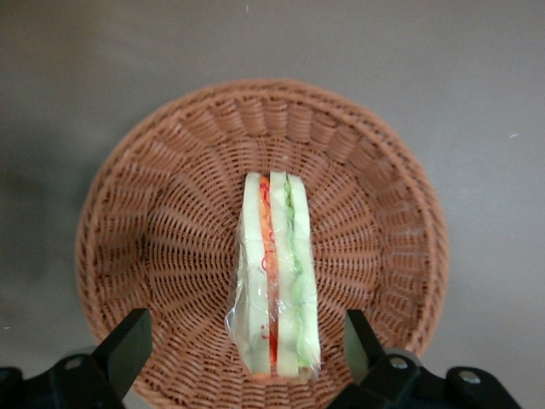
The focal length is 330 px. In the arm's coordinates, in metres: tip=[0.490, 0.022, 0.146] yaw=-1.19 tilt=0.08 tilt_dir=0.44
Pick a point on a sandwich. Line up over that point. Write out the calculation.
Sandwich: at (274, 272)
Going straight down, the gripper lands at: (256, 282)
Error right in the picture ≈ 0.013 m
Error up in the picture ≈ 0.005 m
Picture right, in the arm's axes = (cos(yaw), sin(yaw)) = (cos(-1.19), sin(-1.19)) = (0.372, -0.928)
Picture up, in the arm's axes = (-sin(yaw), cos(yaw)) = (0.928, 0.372)
Move = error right × picture right + error up × picture up = 0.013 × (0.372, -0.928) + 0.005 × (0.928, 0.372) = (0.009, -0.010) m
Goal = tip + move = (0.490, 0.022) + (0.009, -0.010) = (0.499, 0.012) m
Distance to move = √(0.009² + (-0.010)²) = 0.013 m
Lined up to begin with (within 0.02 m)? 0.013 < 0.02, so yes
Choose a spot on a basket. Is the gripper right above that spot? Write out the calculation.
Basket: at (162, 212)
Going straight down, the gripper lands at: (256, 282)
Error right in the picture ≈ -0.088 m
Error up in the picture ≈ 0.038 m
Picture right, in the arm's axes = (cos(yaw), sin(yaw)) = (cos(-1.19), sin(-1.19)) = (0.372, -0.928)
Picture up, in the arm's axes = (-sin(yaw), cos(yaw)) = (0.928, 0.372)
Move = error right × picture right + error up × picture up = -0.088 × (0.372, -0.928) + 0.038 × (0.928, 0.372) = (0.003, 0.096) m
Goal = tip + move = (0.490, 0.022) + (0.003, 0.096) = (0.493, 0.118) m
Distance to move = √(0.003² + 0.096²) = 0.096 m
Lined up (within 0.02 m)? 0.096 ≥ 0.02, so no
